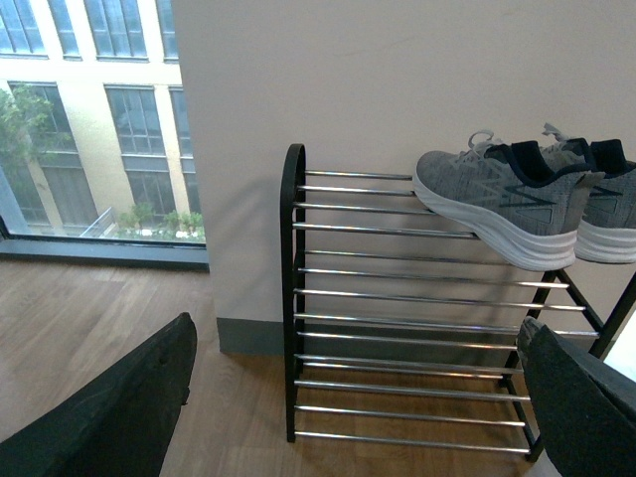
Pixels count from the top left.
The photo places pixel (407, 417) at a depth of 74.3 cm.
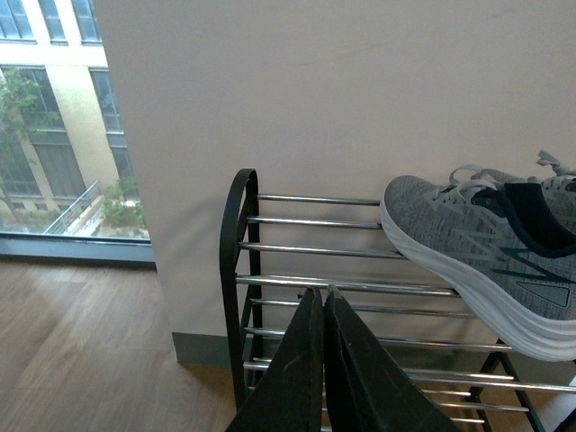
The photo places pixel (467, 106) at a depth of 46.3 cm.
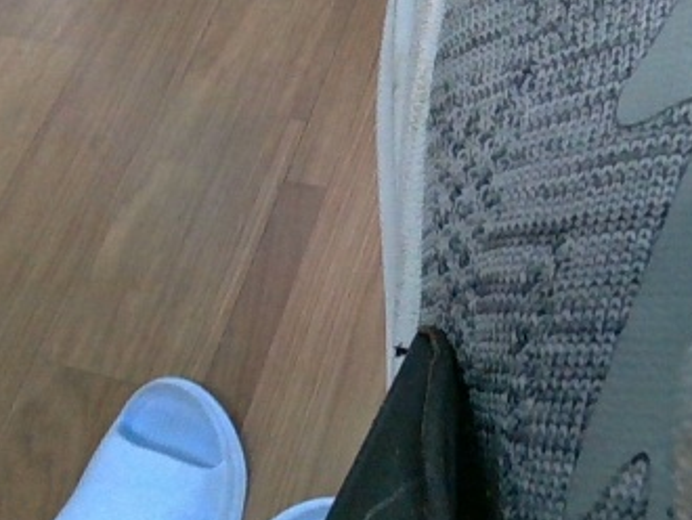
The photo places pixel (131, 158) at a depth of 70.1 cm.
